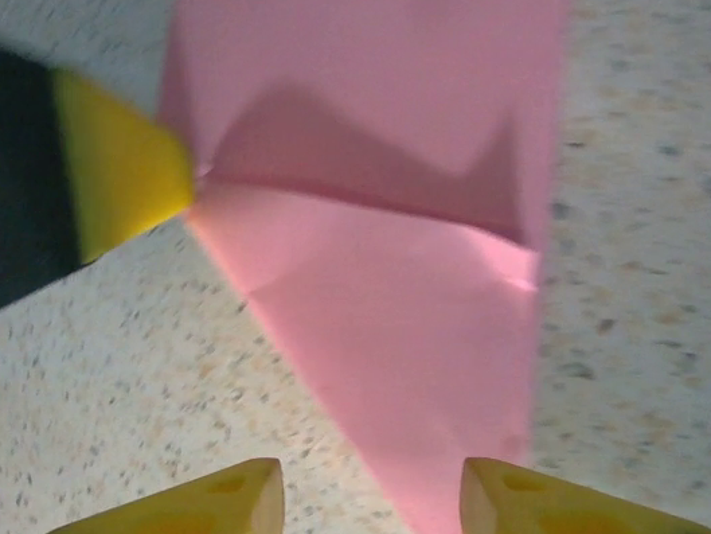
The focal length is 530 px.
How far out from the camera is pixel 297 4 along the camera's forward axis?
166 millimetres

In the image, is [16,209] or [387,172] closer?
[16,209]

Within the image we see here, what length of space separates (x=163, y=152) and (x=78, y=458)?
136 mm

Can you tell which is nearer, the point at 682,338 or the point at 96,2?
the point at 682,338

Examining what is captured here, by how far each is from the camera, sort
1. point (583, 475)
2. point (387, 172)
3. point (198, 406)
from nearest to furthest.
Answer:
point (583, 475)
point (387, 172)
point (198, 406)

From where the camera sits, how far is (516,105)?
0.441 feet

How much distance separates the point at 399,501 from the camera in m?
0.136

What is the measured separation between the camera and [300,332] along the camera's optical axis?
0.155 m

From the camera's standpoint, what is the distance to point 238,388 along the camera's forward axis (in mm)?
163

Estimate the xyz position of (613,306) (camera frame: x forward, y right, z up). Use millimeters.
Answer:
(119, 59, -9)

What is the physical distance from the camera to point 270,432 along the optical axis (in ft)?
0.510

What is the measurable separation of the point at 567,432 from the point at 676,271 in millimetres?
44

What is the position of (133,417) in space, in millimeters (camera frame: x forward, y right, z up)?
(181, -77, -52)

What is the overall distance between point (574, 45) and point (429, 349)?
0.084 m

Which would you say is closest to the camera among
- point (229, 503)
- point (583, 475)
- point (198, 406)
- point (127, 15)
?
point (229, 503)

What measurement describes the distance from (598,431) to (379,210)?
0.077 m

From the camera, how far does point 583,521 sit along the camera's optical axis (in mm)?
69

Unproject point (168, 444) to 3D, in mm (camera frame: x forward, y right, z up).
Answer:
(172, -62, -59)

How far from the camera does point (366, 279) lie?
0.480 ft

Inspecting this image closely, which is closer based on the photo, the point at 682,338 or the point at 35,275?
the point at 35,275

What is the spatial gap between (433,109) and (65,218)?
9.5cm

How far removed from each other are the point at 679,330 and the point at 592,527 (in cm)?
6.2

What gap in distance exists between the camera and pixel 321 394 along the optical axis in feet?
0.490
